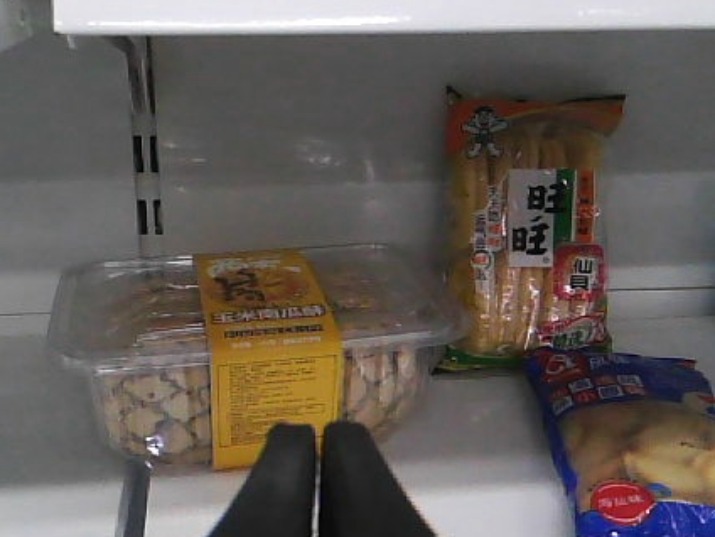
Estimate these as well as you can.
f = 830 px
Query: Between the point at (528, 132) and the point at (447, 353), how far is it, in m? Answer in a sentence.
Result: The 3D distance between the point at (447, 353) and the point at (528, 132) comes to 0.167m.
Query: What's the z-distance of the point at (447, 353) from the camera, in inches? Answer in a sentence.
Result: The distance from the camera to the point at (447, 353) is 23.6in.
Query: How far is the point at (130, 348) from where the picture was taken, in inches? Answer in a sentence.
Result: The estimated depth of the point at (130, 348) from the camera is 17.4in.
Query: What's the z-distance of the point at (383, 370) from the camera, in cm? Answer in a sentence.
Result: Seen from the camera, the point at (383, 370) lies at a depth of 47.4cm.
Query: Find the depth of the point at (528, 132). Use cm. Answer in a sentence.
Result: The point at (528, 132) appears at a camera distance of 59.6cm.
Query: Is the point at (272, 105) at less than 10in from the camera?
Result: nope
